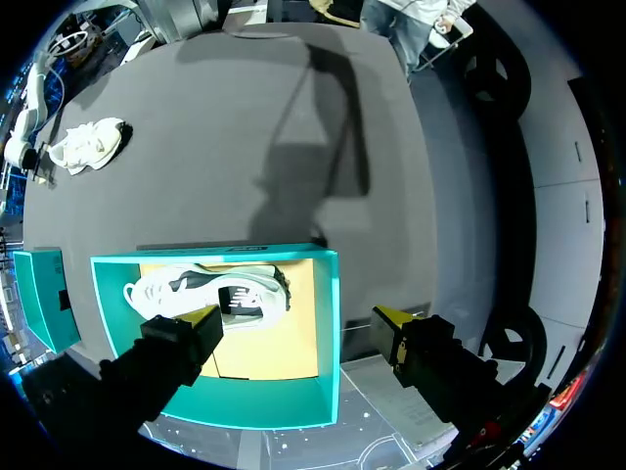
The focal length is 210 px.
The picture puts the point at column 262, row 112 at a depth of 13.9 inches.
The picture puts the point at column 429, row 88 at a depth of 45.6 inches.
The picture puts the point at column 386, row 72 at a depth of 15.2 inches.
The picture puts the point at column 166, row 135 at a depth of 12.9 inches.
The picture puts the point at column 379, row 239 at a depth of 15.1 inches.
